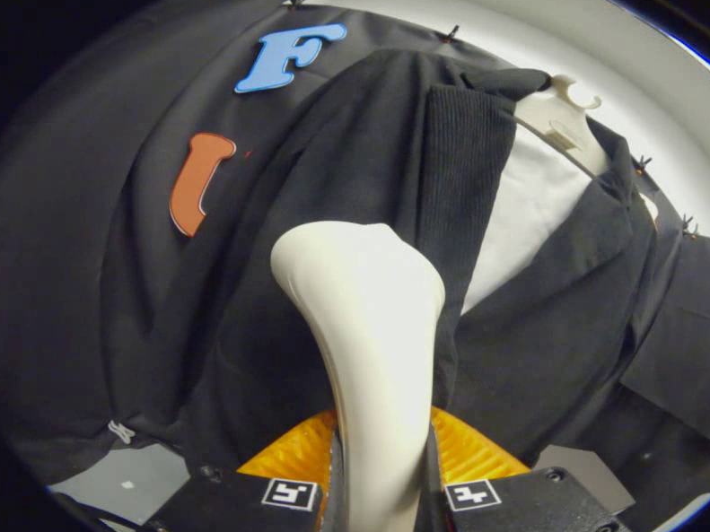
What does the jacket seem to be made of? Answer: Dark woven fabric
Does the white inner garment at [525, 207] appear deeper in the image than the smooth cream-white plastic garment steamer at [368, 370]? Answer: yes
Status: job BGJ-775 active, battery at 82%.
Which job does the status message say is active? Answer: The active job is BGJ-775.
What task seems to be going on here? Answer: Steaming a hanging jacket
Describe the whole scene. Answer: A gripper with yellow-orange fingers holds a smooth cream-white device in front of a dark jacket on a pale hanger. Something white shows inside the jacket's open front. Behind it is a dark cloth backdrop with a blue letter F and an orange letter-like shape on it.
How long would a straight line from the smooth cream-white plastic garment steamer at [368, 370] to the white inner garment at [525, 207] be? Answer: approx. 17.1 centimeters
